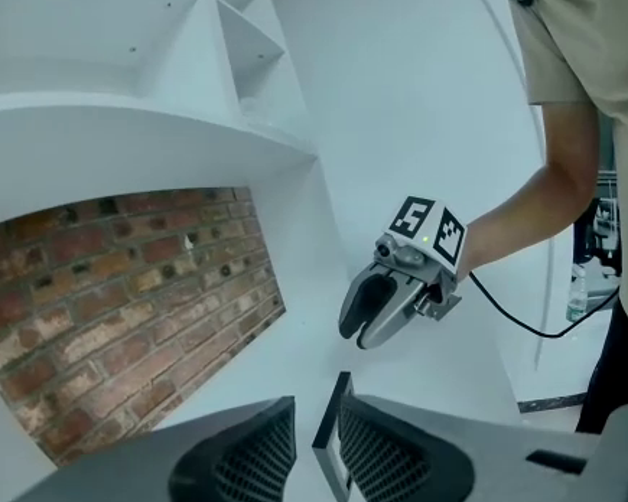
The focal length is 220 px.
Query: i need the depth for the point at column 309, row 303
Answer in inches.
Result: Approximately 26.9 in.
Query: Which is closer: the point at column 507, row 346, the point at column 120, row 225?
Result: The point at column 120, row 225.
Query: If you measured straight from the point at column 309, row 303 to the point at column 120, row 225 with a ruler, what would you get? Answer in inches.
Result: Approximately 21.8 in.
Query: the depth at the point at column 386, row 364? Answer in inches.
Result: Approximately 18.5 in.
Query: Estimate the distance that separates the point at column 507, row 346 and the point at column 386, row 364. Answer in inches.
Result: Approximately 19.9 in.
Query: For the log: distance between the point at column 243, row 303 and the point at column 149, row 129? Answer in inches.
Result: Approximately 21.8 in.
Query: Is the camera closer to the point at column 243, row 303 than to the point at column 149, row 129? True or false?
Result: False.
